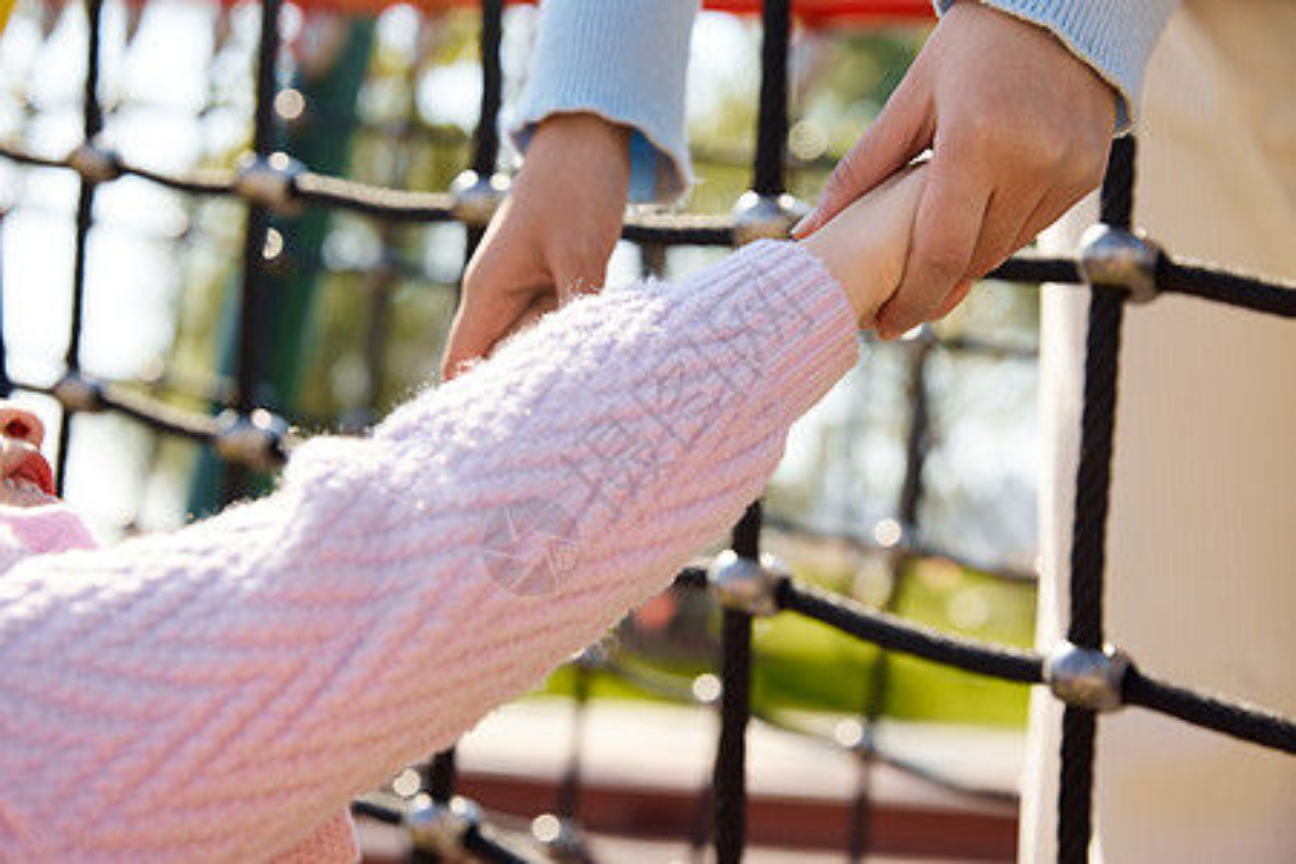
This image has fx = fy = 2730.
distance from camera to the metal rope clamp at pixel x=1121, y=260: 48.9 in
